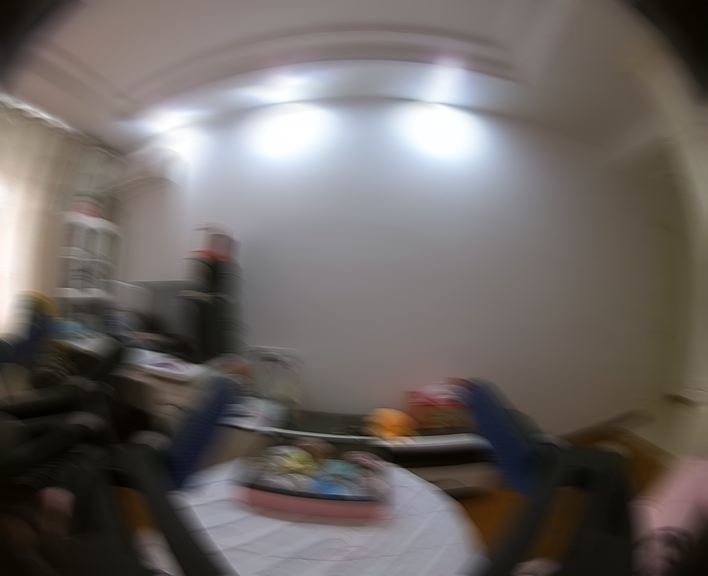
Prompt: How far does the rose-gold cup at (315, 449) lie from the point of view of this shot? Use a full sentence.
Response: The camera sees the rose-gold cup at (315, 449) at a depth of 0.58 m.

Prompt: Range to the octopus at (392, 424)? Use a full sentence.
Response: The z-distance from the camera to the octopus at (392, 424) is 1.27 m.

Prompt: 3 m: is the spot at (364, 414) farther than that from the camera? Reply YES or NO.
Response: NO

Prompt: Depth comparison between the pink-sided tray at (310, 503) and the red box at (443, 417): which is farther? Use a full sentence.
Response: Between the pink-sided tray at (310, 503) and the red box at (443, 417), the more distant from the lens is the red box.

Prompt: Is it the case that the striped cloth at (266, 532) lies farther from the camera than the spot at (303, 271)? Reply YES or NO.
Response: NO

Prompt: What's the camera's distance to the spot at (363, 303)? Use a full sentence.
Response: The spot at (363, 303) appears at a camera distance of 1.58 m.

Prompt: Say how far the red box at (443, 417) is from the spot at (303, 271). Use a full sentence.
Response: The actual distance between the red box at (443, 417) and the spot at (303, 271) is close to 1.16 m.

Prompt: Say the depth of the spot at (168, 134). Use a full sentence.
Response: The z-distance from the camera to the spot at (168, 134) is 1.72 m.

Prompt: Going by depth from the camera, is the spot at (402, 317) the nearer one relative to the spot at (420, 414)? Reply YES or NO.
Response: NO

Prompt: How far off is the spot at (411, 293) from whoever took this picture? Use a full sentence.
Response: Relative to the camera, the spot at (411, 293) sits at a depth of 1.56 m.

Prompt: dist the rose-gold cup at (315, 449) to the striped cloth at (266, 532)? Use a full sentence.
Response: The direct distance between the rose-gold cup at (315, 449) and the striped cloth at (266, 532) works out to 0.26 m.

